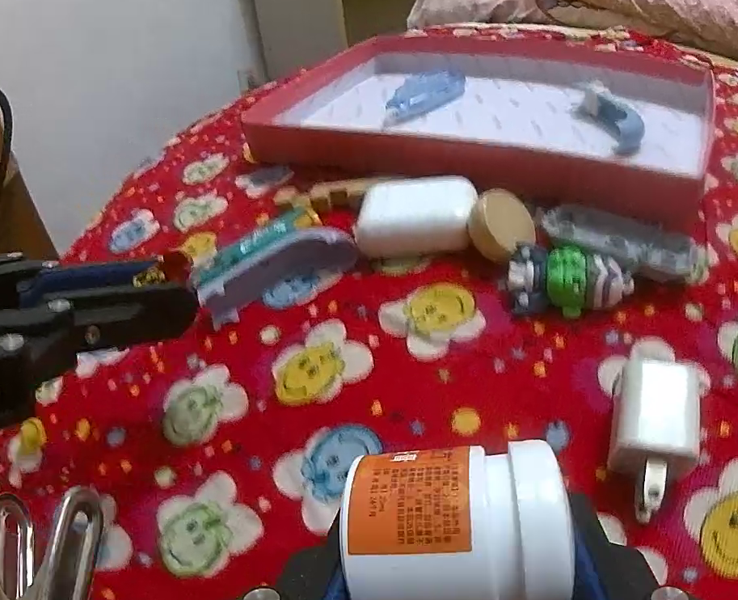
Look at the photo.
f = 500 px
Along the camera's viewing axis, pixel (458,3) is 826 mm out.
The distance between the camera and pixel (176,34) comes out to 1299 mm.
The distance from the camera to pixel (314,581) is 81 mm.
Pixel (526,16) has a depth from the camera of 756 mm.
